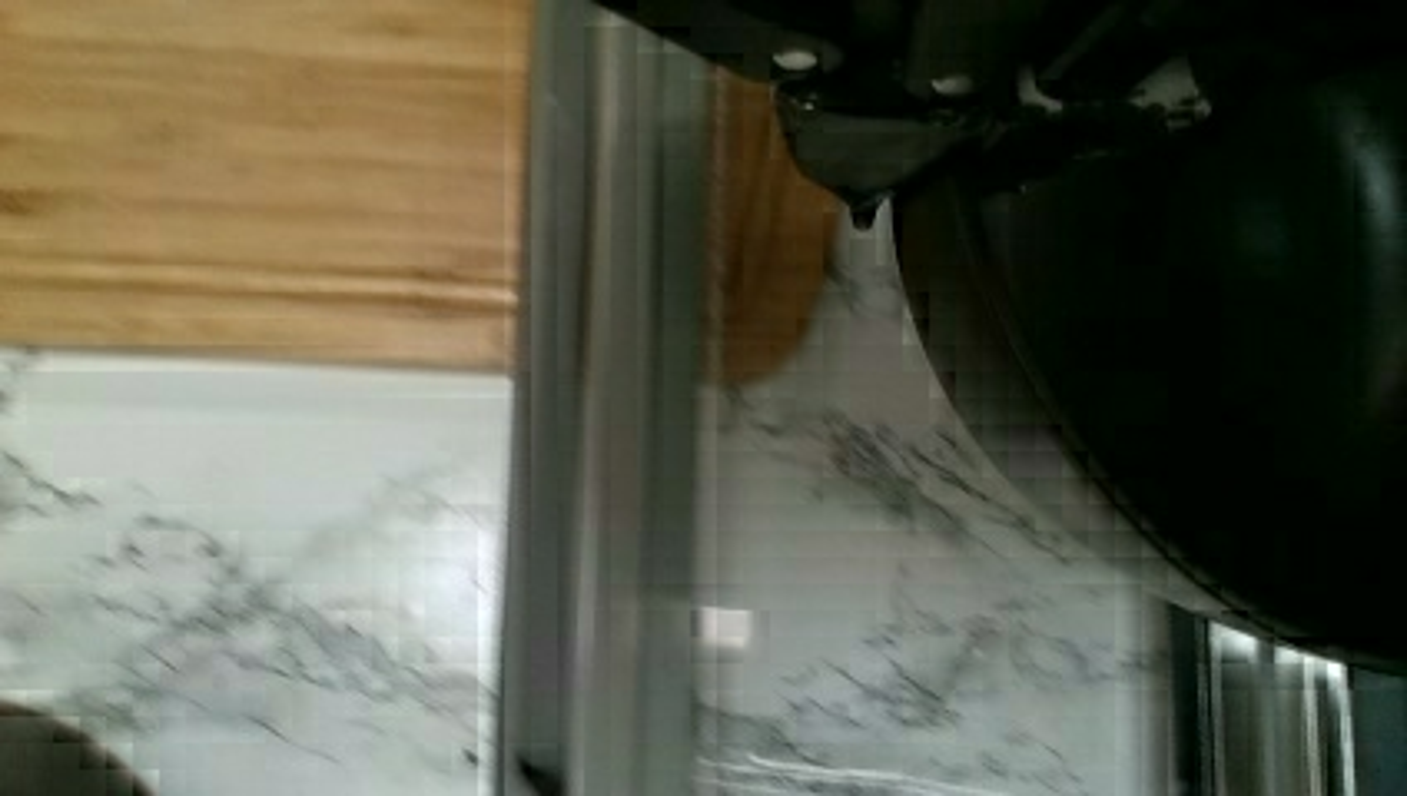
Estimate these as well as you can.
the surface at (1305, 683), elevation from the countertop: 1.7 inches.
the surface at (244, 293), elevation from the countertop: 0.6 inches.
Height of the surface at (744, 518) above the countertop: 0.0 inches.
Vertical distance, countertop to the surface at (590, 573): 3.2 inches.
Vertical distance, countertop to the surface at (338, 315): 0.6 inches.
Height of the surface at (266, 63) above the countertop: 0.7 inches.
